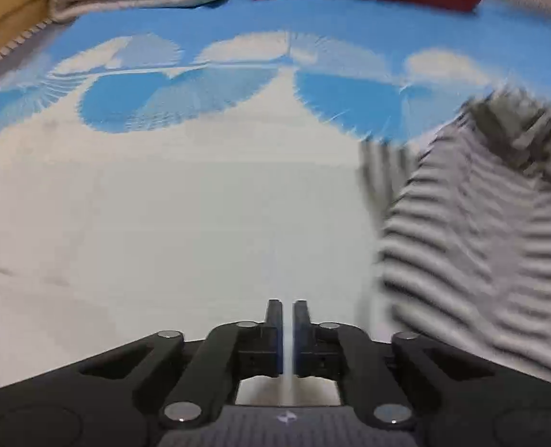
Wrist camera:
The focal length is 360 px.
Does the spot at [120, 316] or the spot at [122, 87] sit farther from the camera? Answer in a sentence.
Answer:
Between the spot at [120, 316] and the spot at [122, 87], the more distant from the lens is the spot at [122, 87].
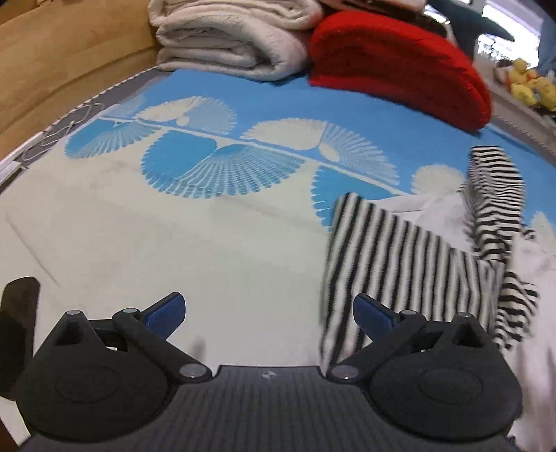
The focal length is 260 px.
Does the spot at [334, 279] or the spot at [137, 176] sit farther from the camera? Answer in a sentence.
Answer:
Between the spot at [334, 279] and the spot at [137, 176], the more distant from the lens is the spot at [137, 176].
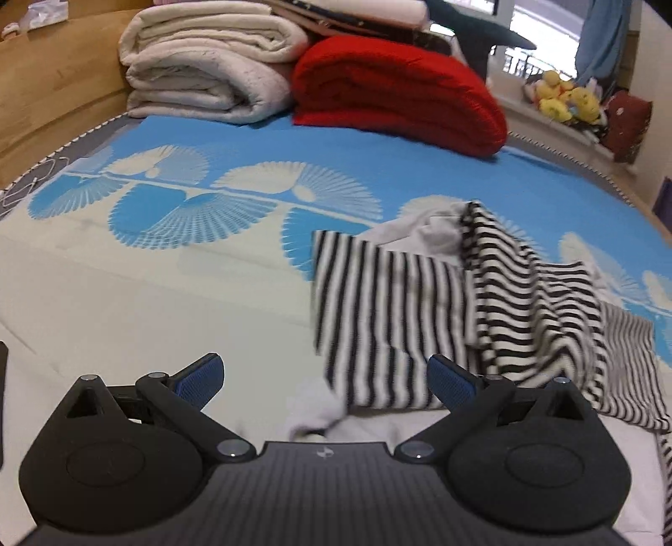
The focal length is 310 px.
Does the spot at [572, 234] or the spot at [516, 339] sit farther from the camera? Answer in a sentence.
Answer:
Between the spot at [572, 234] and the spot at [516, 339], the more distant from the lens is the spot at [572, 234].
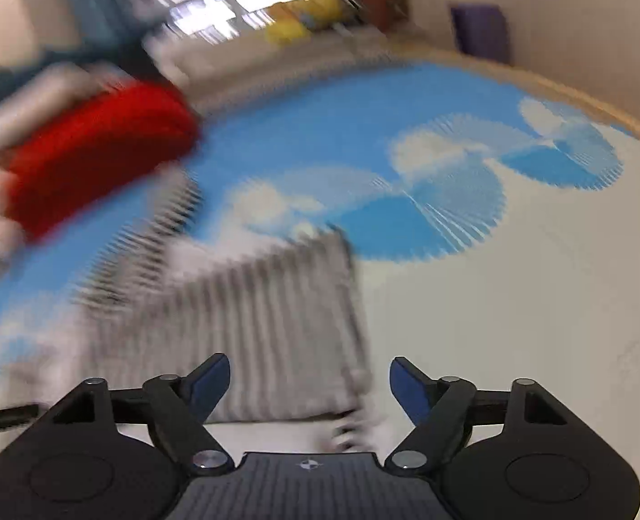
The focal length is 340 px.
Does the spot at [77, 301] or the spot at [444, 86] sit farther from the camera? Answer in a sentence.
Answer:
Between the spot at [77, 301] and the spot at [444, 86], the more distant from the lens is the spot at [444, 86].
